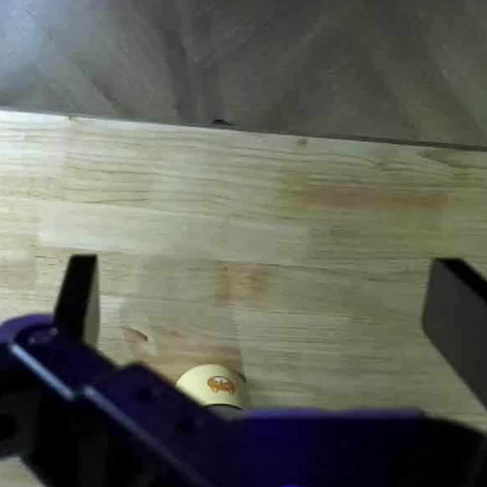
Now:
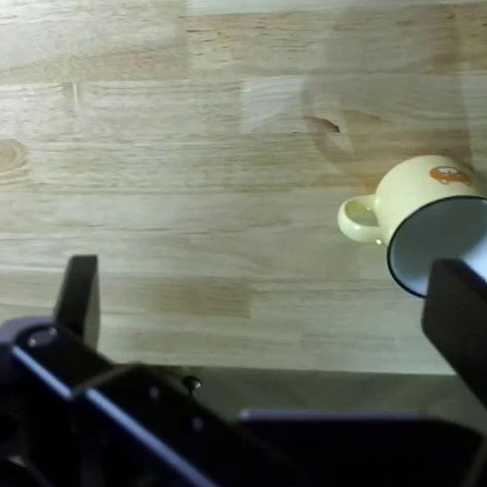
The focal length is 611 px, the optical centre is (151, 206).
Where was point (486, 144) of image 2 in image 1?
[253, 359]
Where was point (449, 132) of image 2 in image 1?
[226, 348]
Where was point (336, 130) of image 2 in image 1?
[145, 339]
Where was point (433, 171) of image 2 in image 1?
[210, 380]
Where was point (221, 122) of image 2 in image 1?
hidden
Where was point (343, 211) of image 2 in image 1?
hidden
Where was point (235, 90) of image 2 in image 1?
hidden
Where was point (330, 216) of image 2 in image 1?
hidden
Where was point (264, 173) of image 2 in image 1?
hidden
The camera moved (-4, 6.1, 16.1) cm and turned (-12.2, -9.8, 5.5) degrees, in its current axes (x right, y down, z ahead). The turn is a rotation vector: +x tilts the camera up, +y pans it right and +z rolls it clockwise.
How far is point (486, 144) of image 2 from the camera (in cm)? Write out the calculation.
Same point in image 1: (253, 359)
Lens distortion: small
Without the rotation = (253, 359) rotated by (12.2, 9.8, -5.5) degrees = (369, 214)
Disparity in x = 369 - 486 = -117 px
Pixels from centre = 369 - 151 = 218 px
Depth = (focal length * move right - pixels from centre * move ahead) / disparity = (611 * (-4) - 218 * 16.1) / (-117) = (-2444 - 3509.8) / (-117) = -5953.8 / (-117) = 50.9 cm
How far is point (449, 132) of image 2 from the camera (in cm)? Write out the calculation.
Same point in image 1: (226, 348)
Lens distortion: small
Without the rotation = (226, 348) rotated by (12.2, 9.8, -5.5) degrees = (340, 205)
Disparity in x = 340 - 449 = -109 px
Pixels from centre = 340 - 151 = 189 px
Depth = (focal length * move right - pixels from centre * move ahead) / disparity = (611 * (-4) - 189 * 16.1) / (-109) = (-2444 - 3042.9) / (-109) = -5486.9 / (-109) = 50.3 cm
